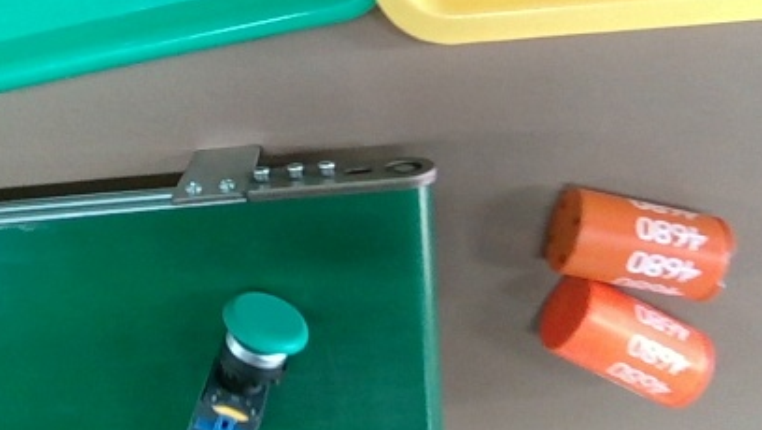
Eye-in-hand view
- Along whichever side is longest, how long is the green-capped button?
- 0.040 metres
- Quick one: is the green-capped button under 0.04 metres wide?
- Yes
